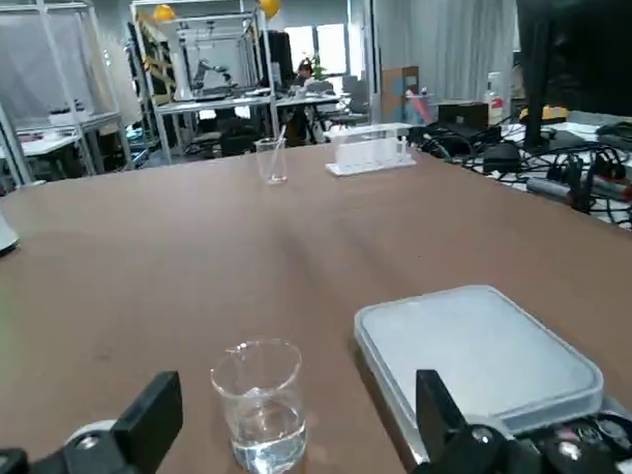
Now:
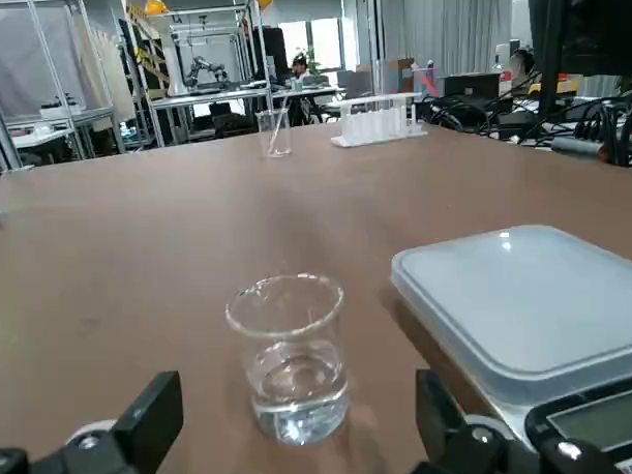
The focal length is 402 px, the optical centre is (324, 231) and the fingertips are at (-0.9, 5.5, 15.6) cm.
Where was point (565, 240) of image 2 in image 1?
[500, 303]
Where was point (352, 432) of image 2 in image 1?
[307, 466]
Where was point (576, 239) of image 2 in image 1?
[510, 302]
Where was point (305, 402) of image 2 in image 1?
[272, 441]
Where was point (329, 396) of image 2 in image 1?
[290, 437]
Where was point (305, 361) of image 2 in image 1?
[275, 407]
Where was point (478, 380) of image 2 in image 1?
[404, 431]
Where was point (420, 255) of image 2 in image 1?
[379, 313]
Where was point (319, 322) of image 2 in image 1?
[283, 385]
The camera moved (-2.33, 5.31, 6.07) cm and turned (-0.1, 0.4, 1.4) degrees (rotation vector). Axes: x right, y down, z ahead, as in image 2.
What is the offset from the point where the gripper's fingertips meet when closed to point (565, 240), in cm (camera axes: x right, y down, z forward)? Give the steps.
Match in image 1: (500, 303)
Lens distortion: small
With the camera's turn undone = (500, 303) rotated by (0.1, -0.4, -1.4) degrees = (498, 298)
Disparity in x = 498 - 565 = -67 px
Pixels from centre = 498 - 324 = 174 px
Depth = (focal length * move right - pixels from centre * move ahead) / disparity = (402 * (-2.33) - 174 * 6.07) / (-67) = (-936.66 - 1056.18) / (-67) = -1992.84 / (-67) = 29.7 cm
Right of the camera: about 18.0 cm
Down from the camera: about 0.7 cm
From the fingertips = (right, down, depth) - fingertips = (18.0, 0.7, 29.7) - (-0.9, 5.5, 15.6) = (18.9, -4.8, 14.1) cm
Between the fingers? no
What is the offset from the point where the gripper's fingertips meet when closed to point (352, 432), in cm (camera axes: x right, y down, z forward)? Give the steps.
Match in image 1: (307, 466)
Lens distortion: small
With the camera's turn undone = (307, 466) rotated by (0.1, -0.4, -1.4) degrees = (310, 466)
Disparity in x = 310 - 352 = -42 px
Pixels from centre = 310 - 324 = -14 px
Depth = (focal length * move right - pixels from centre * move ahead) / disparity = (402 * (-2.33) - (-14) * 6.07) / (-42) = (-936.66 - (-84.98)) / (-42) = -851.68 / (-42) = 20.3 cm
Right of the camera = (x - centre x) * depth / focal length = (352 - 324) * 20.3 / 402 = 1.4 cm
Down from the camera = (y - centre y) * depth / focal length = (432 - 231) * 20.3 / 402 = 10.2 cm
From the fingertips = (right, down, depth) - fingertips = (1.4, 10.2, 20.3) - (-0.9, 5.5, 15.6) = (2.3, 4.7, 4.7) cm
Between the fingers? no
